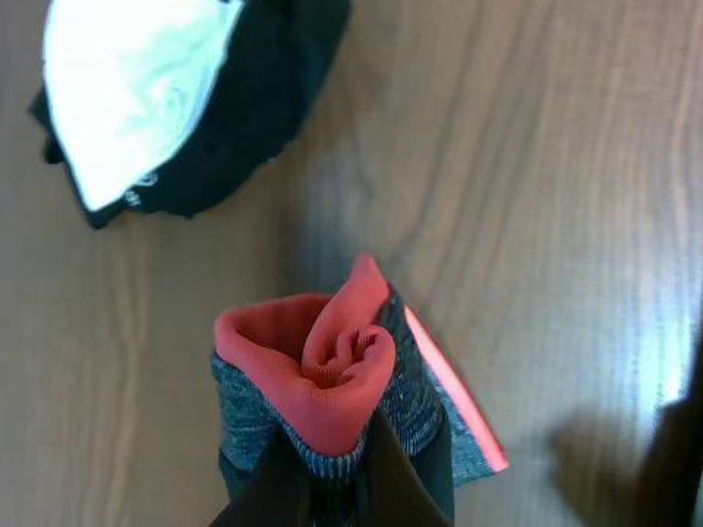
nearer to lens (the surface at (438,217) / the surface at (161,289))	the surface at (438,217)
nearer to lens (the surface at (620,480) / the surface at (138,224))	the surface at (620,480)
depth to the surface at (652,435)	28.3 centimetres
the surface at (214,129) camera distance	30.1 centimetres
